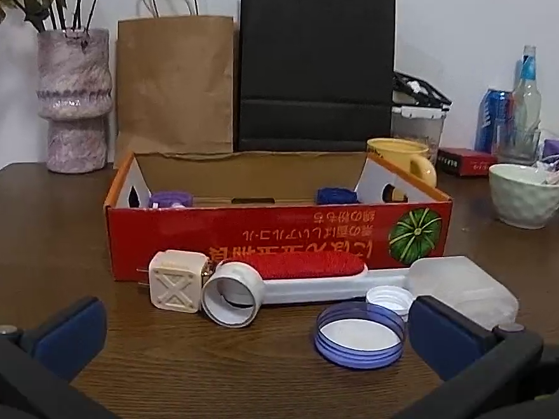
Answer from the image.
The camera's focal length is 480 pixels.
[INFO] the black bag at (316, 65) observed depth: 74 cm
[INFO] the black bag at (316, 65) → the brown bag at (176, 84) length: 23 cm
[INFO] estimated 3D distance, the blue-rimmed lid at (360, 336) to the frosted plastic case at (465, 291): 9 cm
